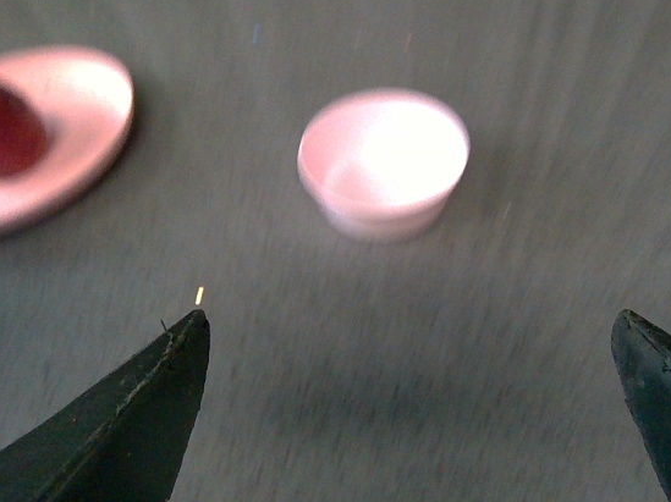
If the image were mirrored left to right before planning, on which side, left or right, would the apple appear? Return JSON.
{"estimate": "right"}
If this photo were printed mirror-reversed across a two-page spread, which page would the apple be on, left or right? Return JSON.
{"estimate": "right"}
